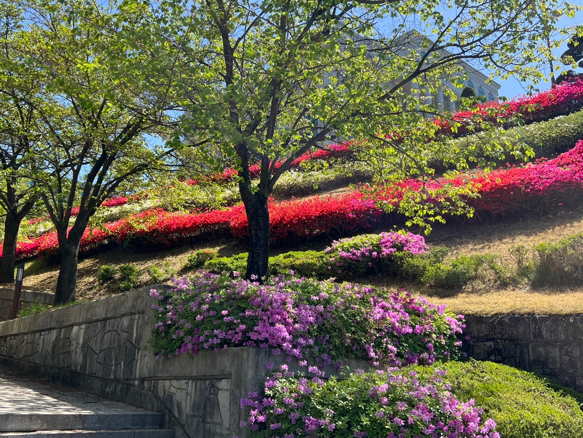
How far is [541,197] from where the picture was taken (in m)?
12.6

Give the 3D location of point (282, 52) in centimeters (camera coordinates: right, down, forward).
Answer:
(-12, -213, 724)

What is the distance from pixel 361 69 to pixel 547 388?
4.82 metres

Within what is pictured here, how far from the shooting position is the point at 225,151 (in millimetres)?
6772

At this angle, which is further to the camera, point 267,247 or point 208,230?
point 208,230

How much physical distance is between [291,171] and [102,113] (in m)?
10.4

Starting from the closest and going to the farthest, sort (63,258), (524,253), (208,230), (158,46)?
(158,46) < (524,253) < (63,258) < (208,230)

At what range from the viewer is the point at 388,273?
10.9 metres

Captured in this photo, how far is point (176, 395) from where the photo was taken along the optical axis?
672 cm

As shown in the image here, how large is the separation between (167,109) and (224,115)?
2.05 meters

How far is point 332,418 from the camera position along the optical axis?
17.3 ft

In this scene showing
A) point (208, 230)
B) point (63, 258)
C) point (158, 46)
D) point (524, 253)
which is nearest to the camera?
point (158, 46)

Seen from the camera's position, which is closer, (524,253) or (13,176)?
(524,253)

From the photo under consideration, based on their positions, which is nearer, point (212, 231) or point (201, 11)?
point (201, 11)

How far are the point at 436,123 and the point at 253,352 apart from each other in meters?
5.43

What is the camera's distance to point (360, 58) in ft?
27.3

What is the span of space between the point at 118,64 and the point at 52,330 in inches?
197

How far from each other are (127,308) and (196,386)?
5.61 ft

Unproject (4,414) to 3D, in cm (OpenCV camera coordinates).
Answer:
(-298, 202, 585)

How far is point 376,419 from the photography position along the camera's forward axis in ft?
16.9

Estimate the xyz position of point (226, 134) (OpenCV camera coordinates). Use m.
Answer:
(-0.75, -0.98, 6.58)

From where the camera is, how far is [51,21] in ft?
40.8

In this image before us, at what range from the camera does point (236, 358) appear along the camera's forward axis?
19.5 feet
